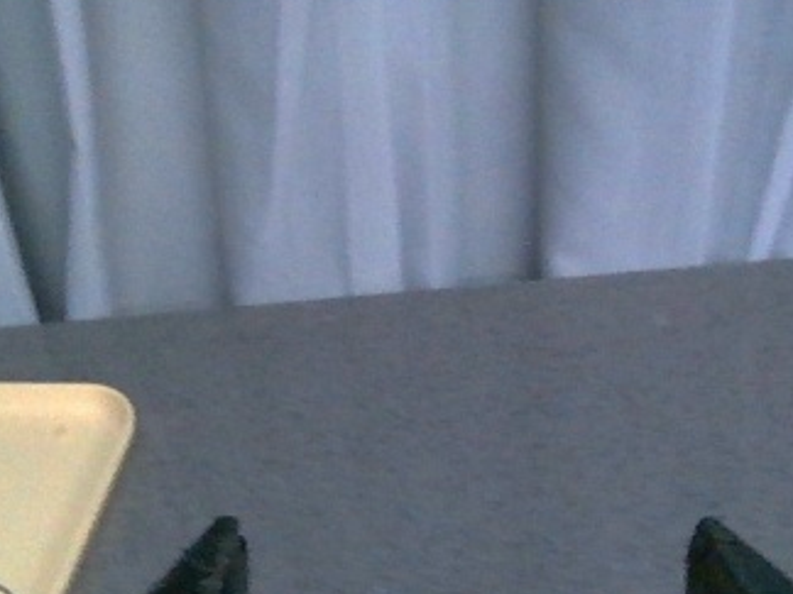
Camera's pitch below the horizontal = 33 deg
